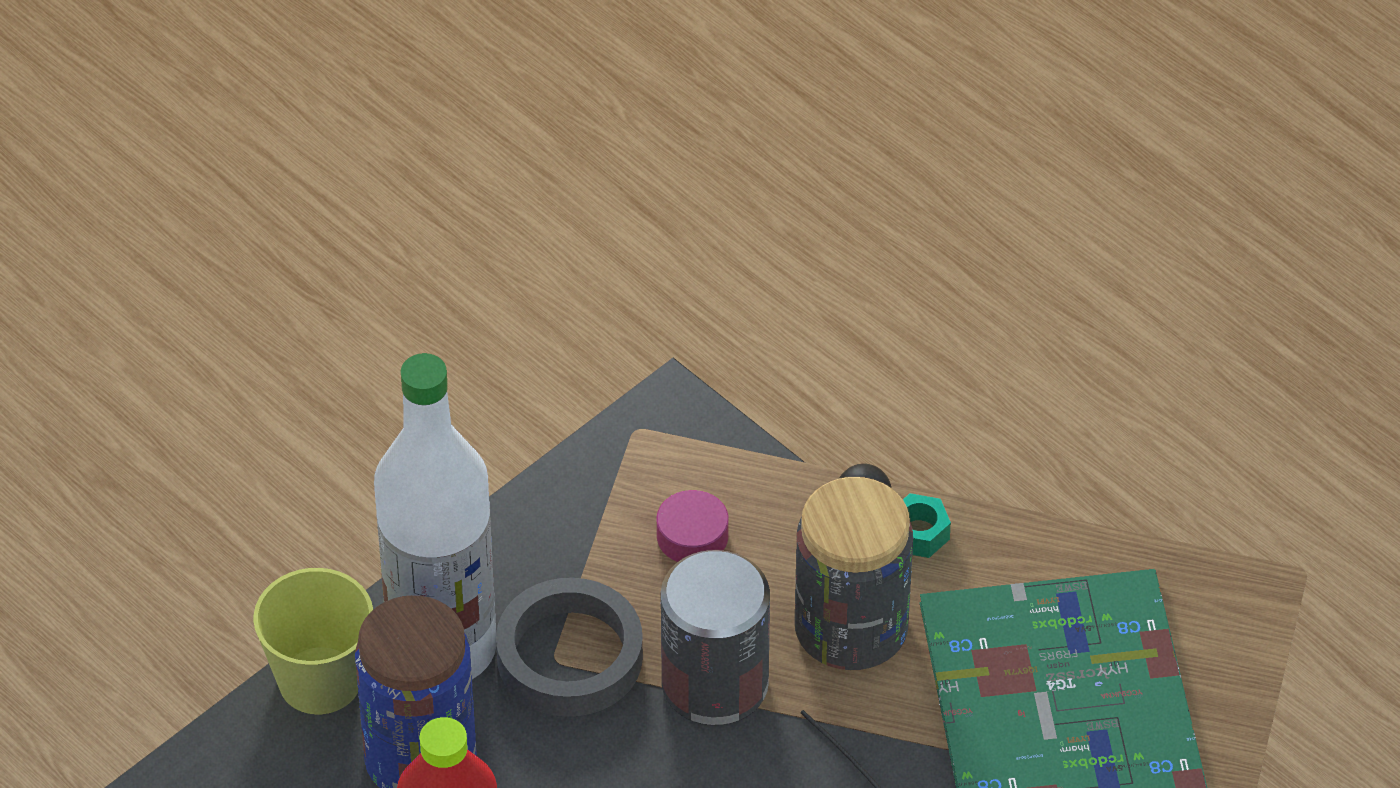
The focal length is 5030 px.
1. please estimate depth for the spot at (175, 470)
The spot at (175, 470) sits about 4.65 m away.
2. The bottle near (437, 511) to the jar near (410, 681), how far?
Roughly 0.11 m in a straight line.
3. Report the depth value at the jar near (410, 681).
Its depth is about 3.31 m.
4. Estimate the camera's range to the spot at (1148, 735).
It's roughly 3.44 m from the lens.
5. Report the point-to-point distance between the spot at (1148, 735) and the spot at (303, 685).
Around 0.58 m.
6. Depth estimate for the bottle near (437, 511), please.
Roughly 3.33 m.
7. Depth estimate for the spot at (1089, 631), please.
Depth: 3.49 m.
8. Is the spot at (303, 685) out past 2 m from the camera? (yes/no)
yes
